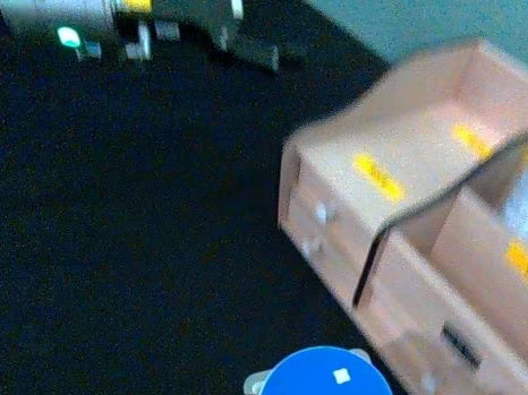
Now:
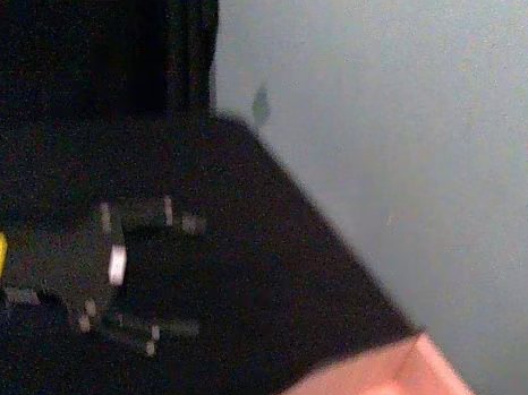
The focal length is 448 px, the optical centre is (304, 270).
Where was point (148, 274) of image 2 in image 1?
[221, 81]
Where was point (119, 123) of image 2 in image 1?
out of view
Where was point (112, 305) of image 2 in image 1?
[239, 35]
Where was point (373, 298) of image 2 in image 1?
hidden
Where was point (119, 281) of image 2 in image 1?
[240, 15]
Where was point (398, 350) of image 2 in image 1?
[464, 51]
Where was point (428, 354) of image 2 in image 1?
[490, 54]
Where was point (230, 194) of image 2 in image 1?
[270, 25]
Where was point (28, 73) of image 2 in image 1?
out of view
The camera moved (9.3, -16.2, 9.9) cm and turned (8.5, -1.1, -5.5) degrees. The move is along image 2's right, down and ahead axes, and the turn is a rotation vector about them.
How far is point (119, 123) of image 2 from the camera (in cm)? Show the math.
In image 1: out of view, so can't triangulate
Estimated depth ≈ 68.6 cm
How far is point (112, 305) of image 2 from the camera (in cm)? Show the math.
In image 1: (239, 35)
Lens distortion: small
With the camera's turn undone = (239, 35) rotated by (-8.5, 1.1, 5.5) degrees = (270, 110)
Shift in y = 110 − 305 = -195 px
Pixels from centre = 110 − 270 = -160 px
Depth = (focal length × move down − pixels from centre × move ahead) / shift = (448 × (-16.2) − (-160) × 9.9) / (-195) = (-7257.6 − (-1584)) / (-195) = -5673.6 / (-195) = 29.1 cm
